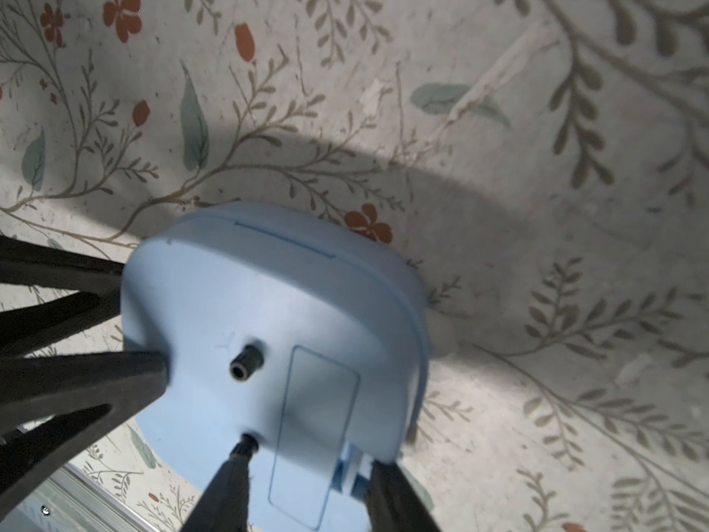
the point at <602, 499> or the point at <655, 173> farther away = the point at <602, 499>
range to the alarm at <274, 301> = 8 centimetres
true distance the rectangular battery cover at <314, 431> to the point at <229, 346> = 3 centimetres
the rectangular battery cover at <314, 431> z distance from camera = 9 centimetres
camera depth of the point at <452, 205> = 10 centimetres
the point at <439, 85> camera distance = 10 centimetres
